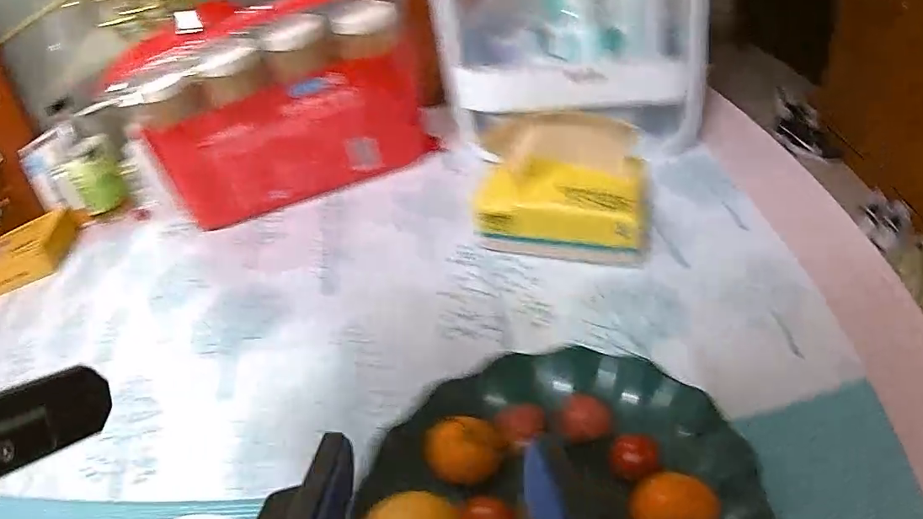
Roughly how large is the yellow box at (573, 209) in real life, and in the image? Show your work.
Actual size ≈ 13.5 cm
Endpoints: (475, 208), (645, 210)
Apparent size = sqrt((645 - 475)^2 + (210 - 208)^2) = 170 px
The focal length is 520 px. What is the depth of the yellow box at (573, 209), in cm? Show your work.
Distance = focal length * actual size / apparent size = 520 * 13.5 / 170 = 41.3 cm
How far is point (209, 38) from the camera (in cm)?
39.7
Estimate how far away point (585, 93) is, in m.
0.431
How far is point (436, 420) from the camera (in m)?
0.313
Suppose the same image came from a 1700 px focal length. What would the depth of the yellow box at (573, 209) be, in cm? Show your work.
Distance = focal length * actual size / apparent size = 1700 * 13.5 / 170 = 135.0 cm
